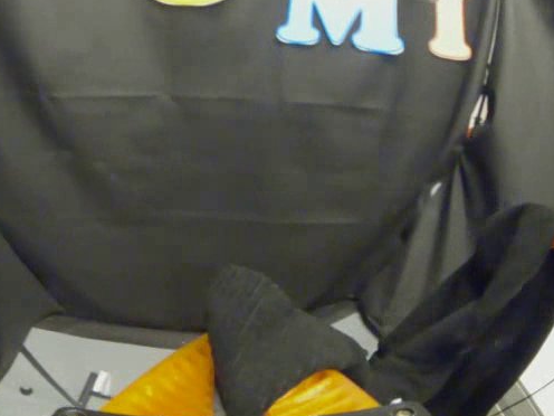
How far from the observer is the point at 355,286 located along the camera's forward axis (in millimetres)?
1394

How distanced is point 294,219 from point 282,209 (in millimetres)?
58

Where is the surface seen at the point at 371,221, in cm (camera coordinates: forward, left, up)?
(119.2, -32.2, -6.1)

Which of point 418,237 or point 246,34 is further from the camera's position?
point 418,237

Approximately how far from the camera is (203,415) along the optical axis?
8.9 centimetres

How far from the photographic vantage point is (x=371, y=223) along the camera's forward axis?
1.195 metres

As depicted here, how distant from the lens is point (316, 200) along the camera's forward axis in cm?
108.5

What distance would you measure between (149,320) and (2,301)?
539 millimetres

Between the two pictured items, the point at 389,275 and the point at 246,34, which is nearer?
the point at 246,34

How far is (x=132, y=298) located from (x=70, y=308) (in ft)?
0.933

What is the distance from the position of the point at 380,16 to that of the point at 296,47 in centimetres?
29.1

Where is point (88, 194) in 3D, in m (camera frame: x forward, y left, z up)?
(0.918, 0.534, 0.030)

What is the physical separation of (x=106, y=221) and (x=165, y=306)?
426 millimetres

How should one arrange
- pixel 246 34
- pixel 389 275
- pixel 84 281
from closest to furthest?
pixel 246 34
pixel 84 281
pixel 389 275

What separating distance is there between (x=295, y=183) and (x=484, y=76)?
0.821 meters

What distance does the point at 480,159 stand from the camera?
1.141 meters

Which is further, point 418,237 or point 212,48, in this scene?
point 418,237

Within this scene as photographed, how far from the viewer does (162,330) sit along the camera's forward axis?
1.260 metres

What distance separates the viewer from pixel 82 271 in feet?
3.406

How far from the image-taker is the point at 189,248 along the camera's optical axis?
3.467 ft

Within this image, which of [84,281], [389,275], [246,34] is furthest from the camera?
[389,275]

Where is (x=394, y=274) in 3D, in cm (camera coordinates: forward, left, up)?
(132.3, -45.9, -30.5)

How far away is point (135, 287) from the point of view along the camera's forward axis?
111.0 cm
